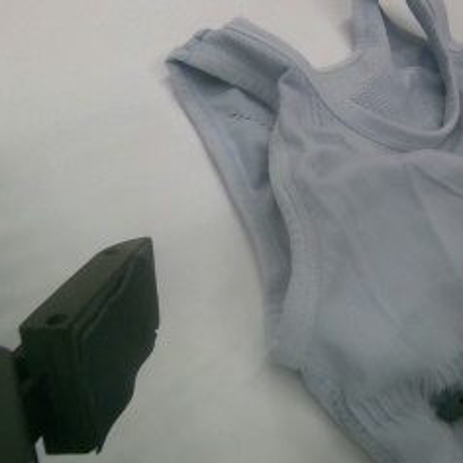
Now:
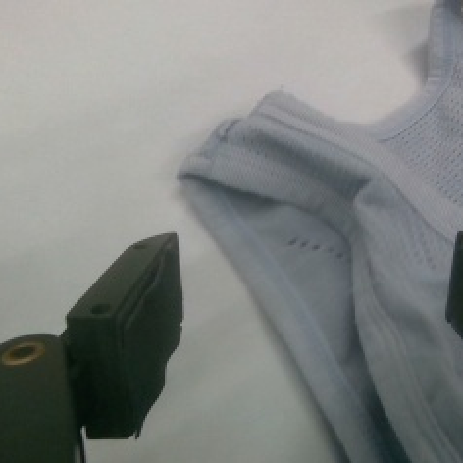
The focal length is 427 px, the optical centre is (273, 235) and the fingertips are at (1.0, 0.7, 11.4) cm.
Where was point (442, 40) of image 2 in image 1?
[363, 17]
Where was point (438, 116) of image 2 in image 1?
[359, 65]
